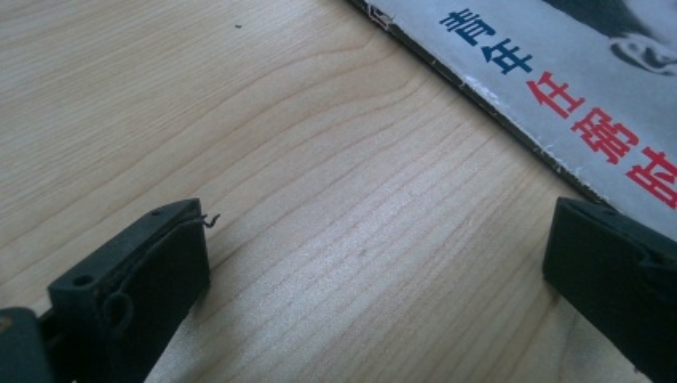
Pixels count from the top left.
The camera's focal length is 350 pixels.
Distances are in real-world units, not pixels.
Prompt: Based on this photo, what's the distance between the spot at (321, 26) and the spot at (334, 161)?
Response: 6.3 cm

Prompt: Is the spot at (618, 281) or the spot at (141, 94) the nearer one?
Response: The spot at (618, 281)

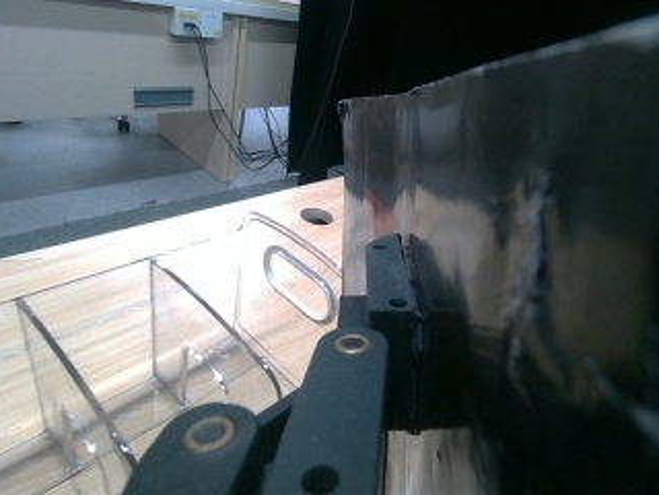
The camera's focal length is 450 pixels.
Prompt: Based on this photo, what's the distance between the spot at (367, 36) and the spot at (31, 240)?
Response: 129.6 cm

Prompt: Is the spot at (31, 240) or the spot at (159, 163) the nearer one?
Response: The spot at (31, 240)

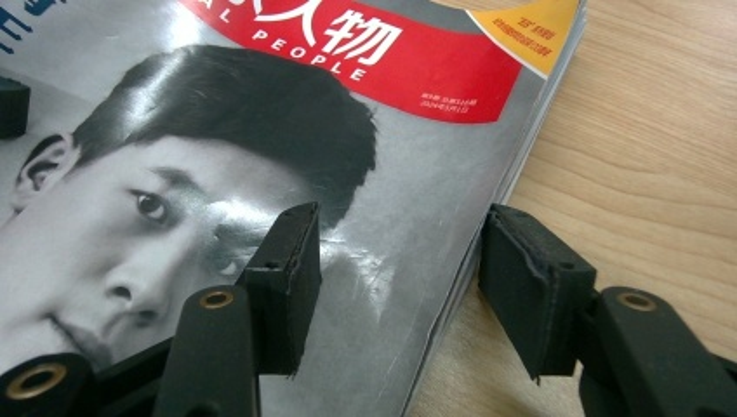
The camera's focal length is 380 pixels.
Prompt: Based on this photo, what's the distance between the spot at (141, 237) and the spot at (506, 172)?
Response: 10.1 cm

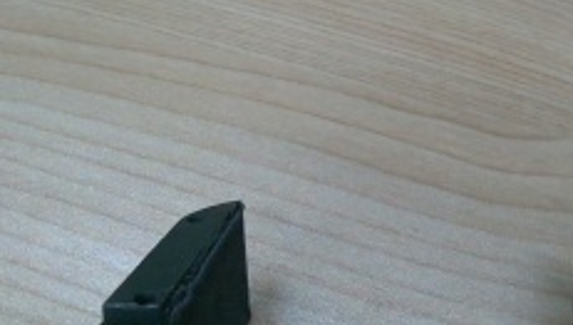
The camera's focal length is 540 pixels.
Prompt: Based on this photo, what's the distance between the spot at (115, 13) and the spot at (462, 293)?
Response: 12.0 cm

